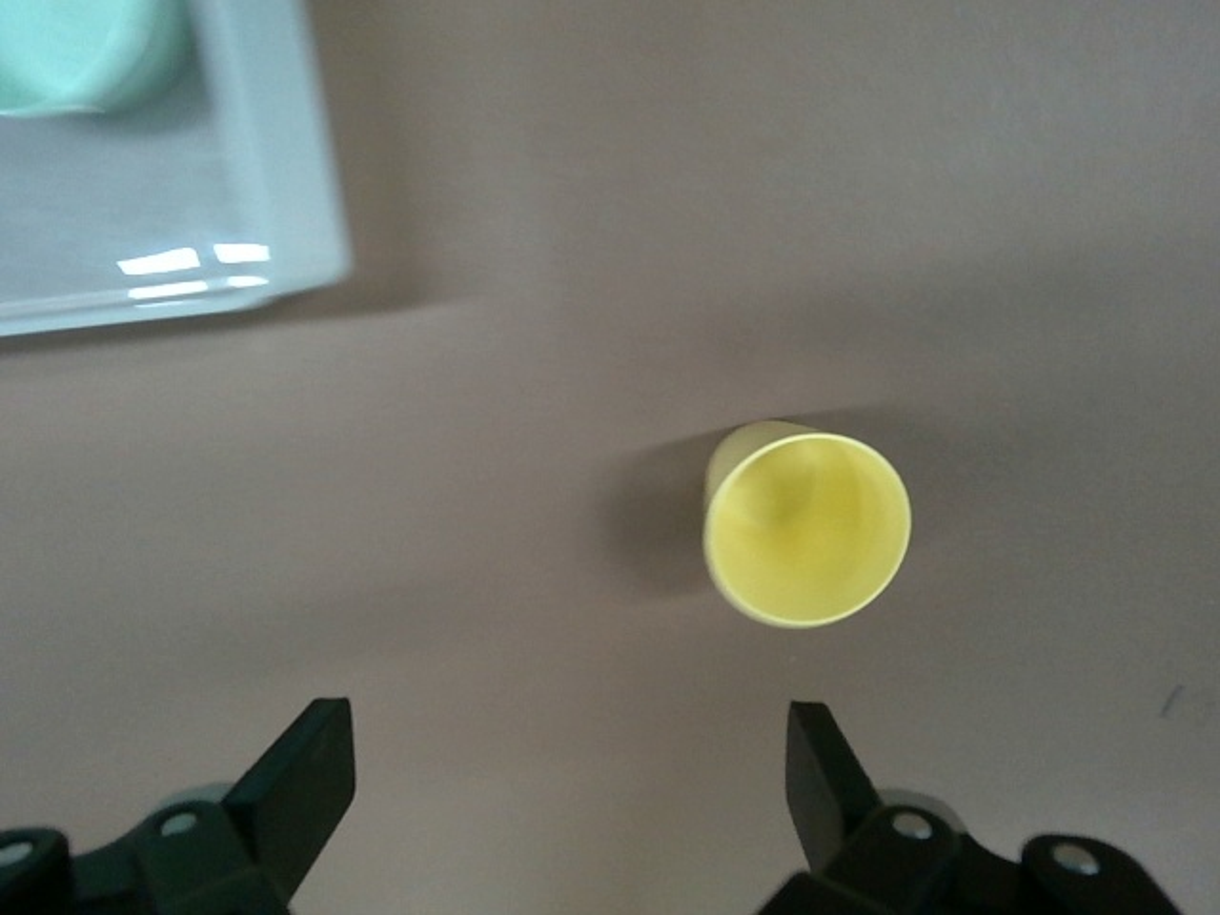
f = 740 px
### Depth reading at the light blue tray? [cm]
~32.7 cm

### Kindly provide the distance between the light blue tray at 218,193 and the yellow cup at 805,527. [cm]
~30.7 cm

